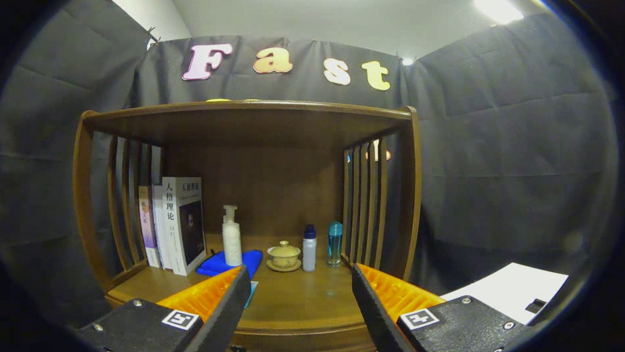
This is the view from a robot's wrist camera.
Estimate the distance between the camera and the worktop at (301, 307). Answer: 332mm
Estimate the distance between the camera and the surface at (434, 316). Answer: 59mm
Estimate the distance between the camera and the surface at (207, 80). Answer: 905mm
Estimate the distance between the camera and the surface at (139, 80). Answer: 786mm
Estimate the distance between the camera and the surface at (390, 71). Answer: 1138mm
Estimate the distance between the camera and the surface at (327, 126). Answer: 360mm
Give the depth of the surface at (228, 110) relative to the camera. Answer: 259mm
I'm wondering how far the surface at (139, 80) is from the surface at (332, 26). Answer: 1674mm
